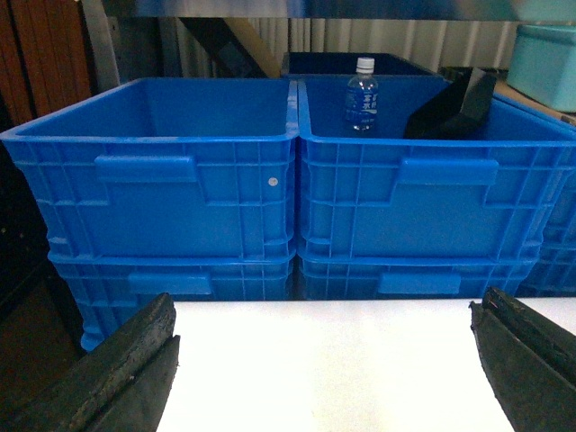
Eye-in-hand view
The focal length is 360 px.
Check whether the royal-blue crate at (160, 166) sits less than 60 cm away from the jaw tips. Yes or no?
Yes

